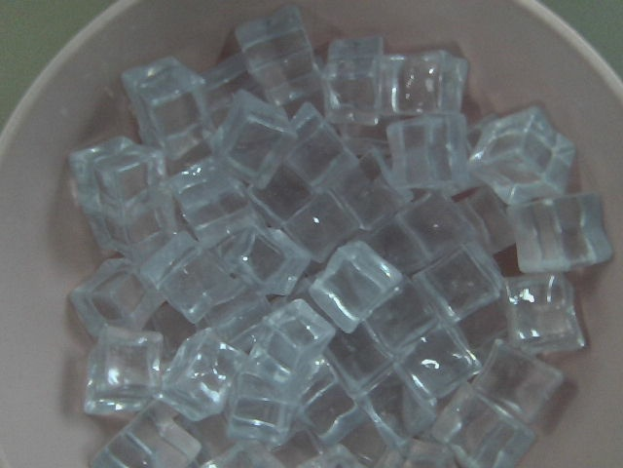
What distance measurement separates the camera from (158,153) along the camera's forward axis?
0.489 ft

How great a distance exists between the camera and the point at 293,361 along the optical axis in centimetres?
15.9

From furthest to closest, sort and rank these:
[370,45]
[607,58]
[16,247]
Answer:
[607,58] → [370,45] → [16,247]

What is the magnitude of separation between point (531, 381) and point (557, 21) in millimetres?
110

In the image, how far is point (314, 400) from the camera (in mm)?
163

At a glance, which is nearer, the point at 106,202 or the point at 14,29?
the point at 106,202

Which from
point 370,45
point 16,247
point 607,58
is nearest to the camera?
point 16,247

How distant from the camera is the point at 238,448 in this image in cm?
15.7

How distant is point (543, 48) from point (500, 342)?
9.3cm

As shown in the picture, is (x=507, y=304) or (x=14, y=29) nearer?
(x=507, y=304)

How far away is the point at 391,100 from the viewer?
15.4cm

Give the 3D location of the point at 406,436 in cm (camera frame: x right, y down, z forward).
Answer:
(3.3, 7.1, 16.0)

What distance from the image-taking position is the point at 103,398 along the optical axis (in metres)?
0.15

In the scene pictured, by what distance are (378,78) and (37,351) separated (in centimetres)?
14.0

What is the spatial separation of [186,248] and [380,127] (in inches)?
3.19

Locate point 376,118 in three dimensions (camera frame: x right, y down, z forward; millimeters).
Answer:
(22, -41, 158)

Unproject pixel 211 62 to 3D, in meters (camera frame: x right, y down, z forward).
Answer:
(-0.034, -0.059, 0.155)

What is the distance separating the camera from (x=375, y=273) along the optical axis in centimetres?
15.7

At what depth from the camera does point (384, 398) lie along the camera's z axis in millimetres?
163

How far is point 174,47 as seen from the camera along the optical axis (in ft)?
0.47

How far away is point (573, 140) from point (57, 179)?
0.530ft

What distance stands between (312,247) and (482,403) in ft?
0.26

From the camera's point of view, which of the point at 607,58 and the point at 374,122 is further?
the point at 607,58
